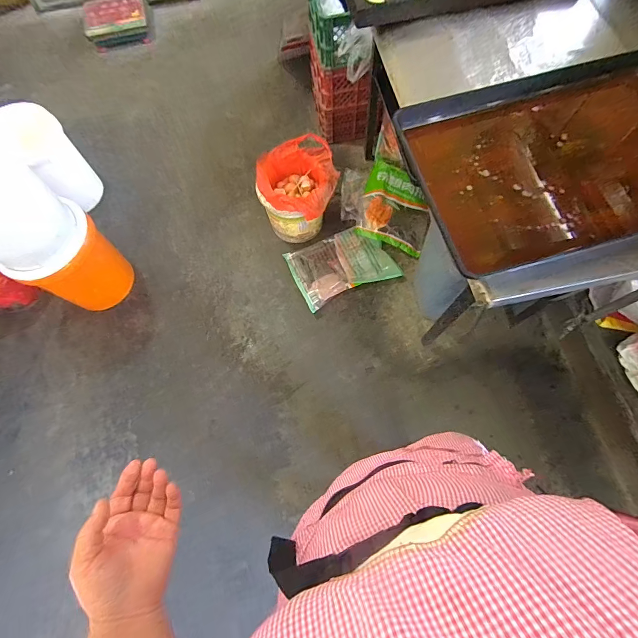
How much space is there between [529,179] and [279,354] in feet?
3.21

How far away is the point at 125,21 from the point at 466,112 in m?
2.25

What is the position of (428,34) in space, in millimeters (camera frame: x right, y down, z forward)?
(265, -688, 848)

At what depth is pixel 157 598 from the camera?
33.0 centimetres

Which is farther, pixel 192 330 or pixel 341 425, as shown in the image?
pixel 192 330

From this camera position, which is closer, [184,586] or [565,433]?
[184,586]

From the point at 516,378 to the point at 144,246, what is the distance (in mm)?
1639

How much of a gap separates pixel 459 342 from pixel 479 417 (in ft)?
0.90

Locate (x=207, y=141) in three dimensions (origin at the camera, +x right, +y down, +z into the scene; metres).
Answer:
(-0.565, -0.899, 1.779)

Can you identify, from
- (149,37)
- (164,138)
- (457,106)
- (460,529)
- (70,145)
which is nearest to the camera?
(460,529)

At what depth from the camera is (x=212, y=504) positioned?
46.82 inches

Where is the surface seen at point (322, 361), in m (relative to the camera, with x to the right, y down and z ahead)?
(0.015, 0.167, 1.362)

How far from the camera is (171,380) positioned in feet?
4.47

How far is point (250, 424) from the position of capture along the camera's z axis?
1288 mm

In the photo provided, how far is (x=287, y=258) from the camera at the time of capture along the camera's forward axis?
59.07 inches

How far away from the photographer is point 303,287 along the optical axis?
1.43 meters

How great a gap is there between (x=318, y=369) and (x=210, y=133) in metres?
1.34

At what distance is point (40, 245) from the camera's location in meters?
1.16

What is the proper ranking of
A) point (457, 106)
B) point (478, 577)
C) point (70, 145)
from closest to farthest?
point (478, 577)
point (457, 106)
point (70, 145)

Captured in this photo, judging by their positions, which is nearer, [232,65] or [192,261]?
[192,261]

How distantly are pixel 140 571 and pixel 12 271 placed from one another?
48.21 inches

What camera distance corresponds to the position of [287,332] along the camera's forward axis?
1.40m

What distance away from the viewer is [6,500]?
121.9 centimetres
